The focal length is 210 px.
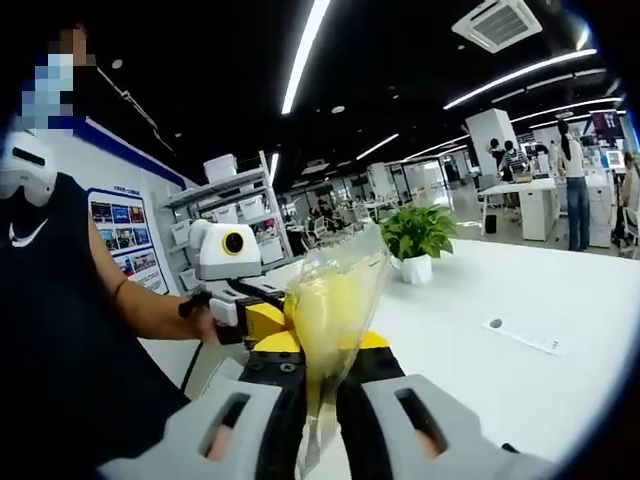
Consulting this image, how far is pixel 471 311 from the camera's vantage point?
1.691ft

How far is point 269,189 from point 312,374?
2.327 m

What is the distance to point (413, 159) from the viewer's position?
5.602 meters

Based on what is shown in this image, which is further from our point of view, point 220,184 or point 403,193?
point 403,193

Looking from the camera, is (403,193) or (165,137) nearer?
(165,137)

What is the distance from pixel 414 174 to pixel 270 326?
643.1cm

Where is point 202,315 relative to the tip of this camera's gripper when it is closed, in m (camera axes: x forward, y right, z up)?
(0.107, -0.170, -0.049)

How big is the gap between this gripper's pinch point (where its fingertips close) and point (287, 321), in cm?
3.7

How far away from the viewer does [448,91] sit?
2.775m

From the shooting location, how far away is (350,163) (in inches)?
242.67

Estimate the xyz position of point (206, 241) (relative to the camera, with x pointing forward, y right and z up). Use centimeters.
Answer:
(21.1, -12.9, -0.5)

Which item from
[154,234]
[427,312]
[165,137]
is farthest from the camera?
[165,137]

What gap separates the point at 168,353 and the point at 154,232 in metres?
1.364

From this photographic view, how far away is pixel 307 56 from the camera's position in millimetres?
1540

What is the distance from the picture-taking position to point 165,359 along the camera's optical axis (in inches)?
52.00

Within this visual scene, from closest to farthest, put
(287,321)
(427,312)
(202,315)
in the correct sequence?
(287,321), (202,315), (427,312)

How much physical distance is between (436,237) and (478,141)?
5424 millimetres

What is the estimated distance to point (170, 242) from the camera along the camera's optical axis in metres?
2.258

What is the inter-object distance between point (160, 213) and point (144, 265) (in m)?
0.919

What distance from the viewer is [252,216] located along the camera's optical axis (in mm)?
2360

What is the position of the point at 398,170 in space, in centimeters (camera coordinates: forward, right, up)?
(578.4, 228.9, 197.4)

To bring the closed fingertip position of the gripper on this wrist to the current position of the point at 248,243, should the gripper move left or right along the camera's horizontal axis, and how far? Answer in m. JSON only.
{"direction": "left", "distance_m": 0.096}

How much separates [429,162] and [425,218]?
5802 mm

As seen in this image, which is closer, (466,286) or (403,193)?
(466,286)

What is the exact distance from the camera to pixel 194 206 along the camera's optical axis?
3382 mm

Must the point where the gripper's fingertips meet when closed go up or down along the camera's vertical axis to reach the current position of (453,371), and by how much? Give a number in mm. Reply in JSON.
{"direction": "down", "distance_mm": 255}

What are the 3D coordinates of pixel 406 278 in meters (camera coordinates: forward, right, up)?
(0.859, 0.371, -0.182)
